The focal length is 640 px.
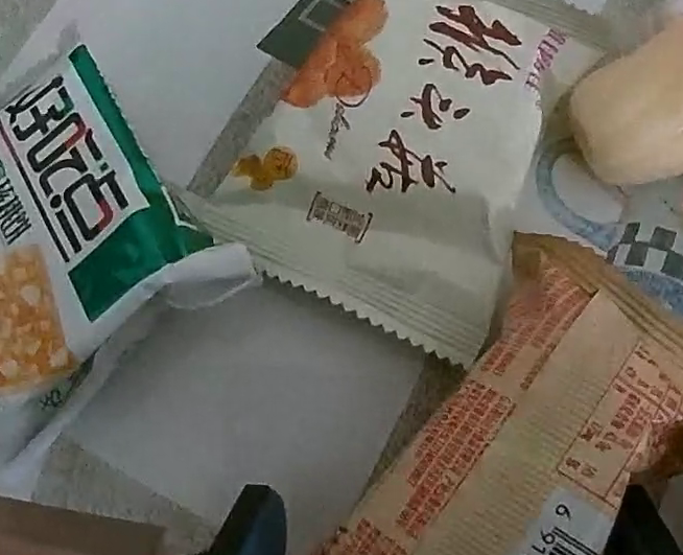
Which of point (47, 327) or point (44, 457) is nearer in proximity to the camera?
point (47, 327)

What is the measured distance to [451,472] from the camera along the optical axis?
0.102 m

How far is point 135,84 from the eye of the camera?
15.1 cm

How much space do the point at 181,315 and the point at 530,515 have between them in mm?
85

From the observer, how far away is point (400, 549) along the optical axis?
10.1cm

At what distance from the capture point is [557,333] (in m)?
0.107

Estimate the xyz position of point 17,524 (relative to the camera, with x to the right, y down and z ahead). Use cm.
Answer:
(-7.7, 5.4, 12.8)

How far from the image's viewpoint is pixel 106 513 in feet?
0.425

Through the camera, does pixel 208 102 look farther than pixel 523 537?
Yes

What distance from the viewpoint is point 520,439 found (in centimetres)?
10.0

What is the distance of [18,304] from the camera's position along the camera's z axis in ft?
0.364

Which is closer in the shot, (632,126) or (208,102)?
(632,126)

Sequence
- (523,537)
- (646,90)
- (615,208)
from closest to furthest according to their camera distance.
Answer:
(523,537) < (646,90) < (615,208)

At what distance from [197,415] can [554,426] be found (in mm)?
75

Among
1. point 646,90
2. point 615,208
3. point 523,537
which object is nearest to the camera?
point 523,537

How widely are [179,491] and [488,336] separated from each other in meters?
0.074

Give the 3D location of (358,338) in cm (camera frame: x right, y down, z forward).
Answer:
(0.4, 1.3, 13.9)

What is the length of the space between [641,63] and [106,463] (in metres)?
0.148

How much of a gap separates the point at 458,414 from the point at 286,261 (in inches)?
1.93

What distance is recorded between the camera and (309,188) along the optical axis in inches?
5.22

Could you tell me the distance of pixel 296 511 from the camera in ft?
0.430

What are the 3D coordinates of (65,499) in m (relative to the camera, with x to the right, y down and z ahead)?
(-0.064, 0.048, 0.130)
